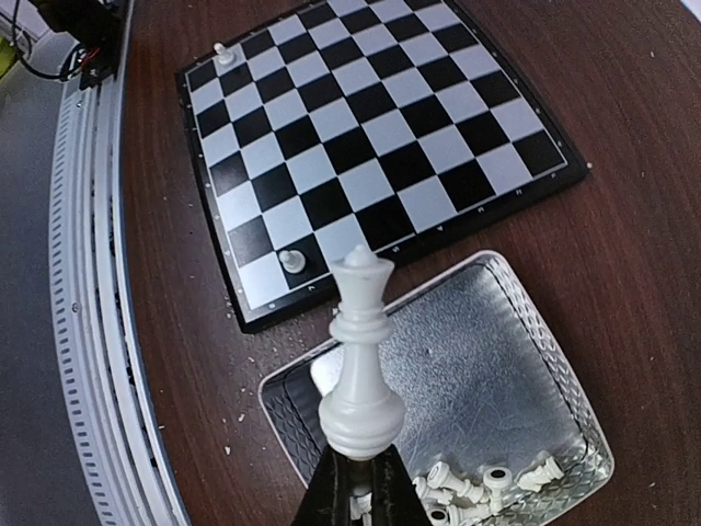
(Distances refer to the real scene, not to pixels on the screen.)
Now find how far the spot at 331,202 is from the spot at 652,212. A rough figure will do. Approximately 259 millimetres.
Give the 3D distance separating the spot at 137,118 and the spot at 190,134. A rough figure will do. Approximately 110 millimetres.
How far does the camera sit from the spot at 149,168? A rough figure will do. Approximately 323 millimetres.
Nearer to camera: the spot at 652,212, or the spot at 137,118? The spot at 652,212.
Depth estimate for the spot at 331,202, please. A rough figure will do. Approximately 262 millimetres.
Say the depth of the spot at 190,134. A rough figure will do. Approximately 300 millimetres.
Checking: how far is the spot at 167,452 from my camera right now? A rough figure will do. Approximately 266 millimetres.
